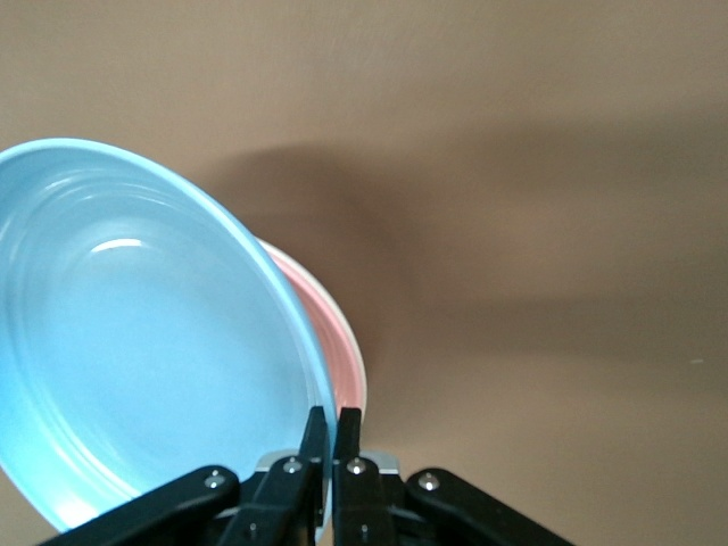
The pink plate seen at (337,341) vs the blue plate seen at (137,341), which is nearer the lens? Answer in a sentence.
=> That's the blue plate.
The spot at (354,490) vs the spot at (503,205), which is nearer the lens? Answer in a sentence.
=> That's the spot at (354,490).
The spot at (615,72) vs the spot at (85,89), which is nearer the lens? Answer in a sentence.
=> That's the spot at (615,72).
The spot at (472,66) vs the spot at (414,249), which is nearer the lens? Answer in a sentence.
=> That's the spot at (472,66).
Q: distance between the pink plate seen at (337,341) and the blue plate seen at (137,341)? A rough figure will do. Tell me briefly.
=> About 103 millimeters.
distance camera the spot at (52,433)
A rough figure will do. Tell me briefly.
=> Maybe 202 millimeters.
